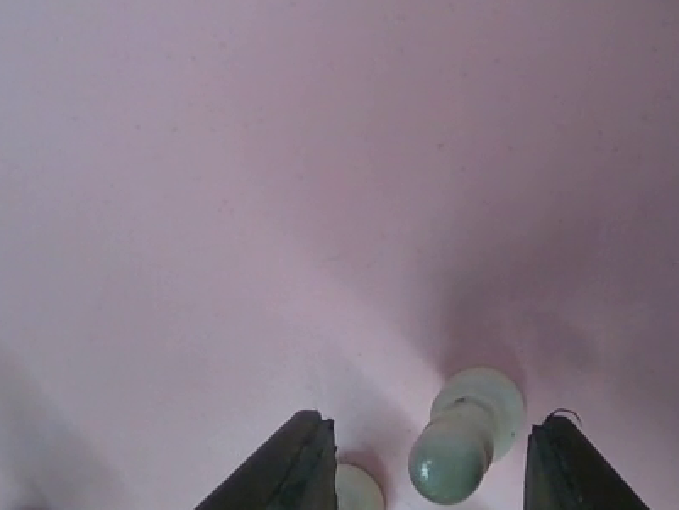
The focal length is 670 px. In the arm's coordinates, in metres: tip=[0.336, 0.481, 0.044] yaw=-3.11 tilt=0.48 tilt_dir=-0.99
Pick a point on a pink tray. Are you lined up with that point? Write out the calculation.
Pink tray: pixel (287, 110)
Where the gripper would land: (436, 451)
Offset right in the picture ≈ -0.034 m
Offset up in the picture ≈ 0.051 m
Picture right, in the arm's axes = (cos(yaw), sin(yaw)) = (cos(-3.11), sin(-3.11)) = (-1.000, -0.032)
Picture up, in the arm's axes = (-sin(yaw), cos(yaw)) = (0.032, -1.000)
Move = offset right × picture right + offset up × picture up = -0.034 × (-1.000, -0.032) + 0.051 × (0.032, -1.000) = (0.036, -0.050) m
Target = tip + move = (0.336, 0.481) + (0.036, -0.050) = (0.372, 0.431) m
Length of the move = √(0.036² + (-0.050)²) = 0.062 m
Lined up (within 0.02 m)? 0.062 ≥ 0.02, so no
